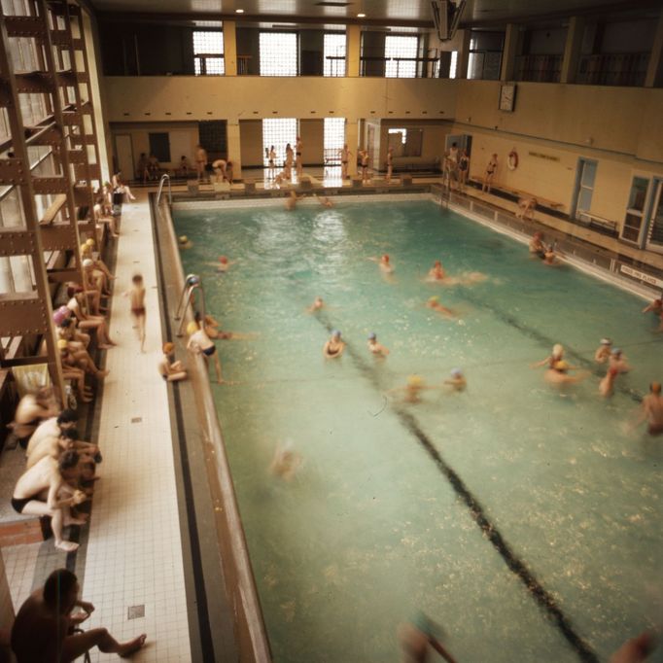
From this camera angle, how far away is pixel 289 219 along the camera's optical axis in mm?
17094

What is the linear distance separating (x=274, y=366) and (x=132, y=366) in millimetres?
2320

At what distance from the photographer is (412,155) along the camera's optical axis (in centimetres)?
2317

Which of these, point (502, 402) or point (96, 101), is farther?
point (96, 101)

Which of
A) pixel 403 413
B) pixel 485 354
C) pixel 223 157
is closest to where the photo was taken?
pixel 403 413

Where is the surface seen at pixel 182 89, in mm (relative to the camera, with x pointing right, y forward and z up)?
(-4788, 18828, 7751)

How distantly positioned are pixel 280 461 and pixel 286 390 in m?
1.58

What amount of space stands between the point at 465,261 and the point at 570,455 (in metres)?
7.62

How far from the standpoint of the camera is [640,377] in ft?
27.9

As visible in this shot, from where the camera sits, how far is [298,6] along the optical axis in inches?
637

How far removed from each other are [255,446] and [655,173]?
1145 centimetres

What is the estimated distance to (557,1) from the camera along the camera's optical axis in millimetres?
14133

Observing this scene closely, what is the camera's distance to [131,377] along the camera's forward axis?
6840 mm

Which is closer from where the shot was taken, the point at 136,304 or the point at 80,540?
the point at 80,540

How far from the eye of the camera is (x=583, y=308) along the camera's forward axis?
11.1m

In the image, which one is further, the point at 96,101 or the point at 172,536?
the point at 96,101

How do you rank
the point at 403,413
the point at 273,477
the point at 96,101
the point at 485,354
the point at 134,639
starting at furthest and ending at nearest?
the point at 96,101
the point at 485,354
the point at 403,413
the point at 273,477
the point at 134,639

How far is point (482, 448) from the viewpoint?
22.7ft

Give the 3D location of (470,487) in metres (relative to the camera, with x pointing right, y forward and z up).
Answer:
(1.48, 6.25, -1.66)

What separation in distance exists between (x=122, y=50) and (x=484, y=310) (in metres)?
16.6

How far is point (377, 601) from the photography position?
4898mm

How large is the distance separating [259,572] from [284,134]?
68.3 feet

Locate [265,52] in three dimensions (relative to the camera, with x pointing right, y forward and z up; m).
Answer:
(-2.47, 22.12, 10.50)
